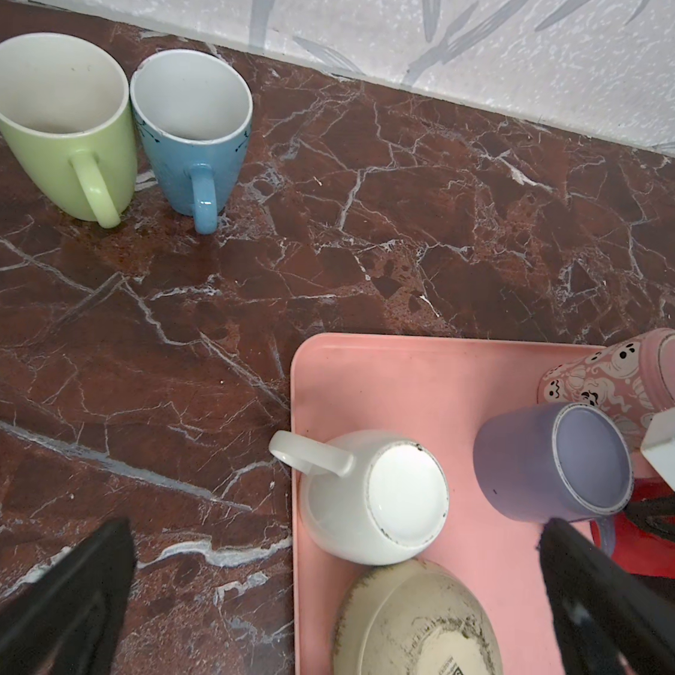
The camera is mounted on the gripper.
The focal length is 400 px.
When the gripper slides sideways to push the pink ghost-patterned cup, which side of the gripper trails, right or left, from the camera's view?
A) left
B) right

A

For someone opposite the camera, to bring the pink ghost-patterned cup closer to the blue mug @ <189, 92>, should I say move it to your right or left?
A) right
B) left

A

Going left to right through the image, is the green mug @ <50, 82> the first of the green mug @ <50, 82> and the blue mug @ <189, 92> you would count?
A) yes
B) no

A

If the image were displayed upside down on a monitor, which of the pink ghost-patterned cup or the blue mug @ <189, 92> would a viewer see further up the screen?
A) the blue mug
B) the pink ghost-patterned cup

B

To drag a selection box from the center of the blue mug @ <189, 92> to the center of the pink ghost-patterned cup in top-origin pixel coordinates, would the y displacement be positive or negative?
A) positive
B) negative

A

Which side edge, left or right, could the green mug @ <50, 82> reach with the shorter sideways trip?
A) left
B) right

A

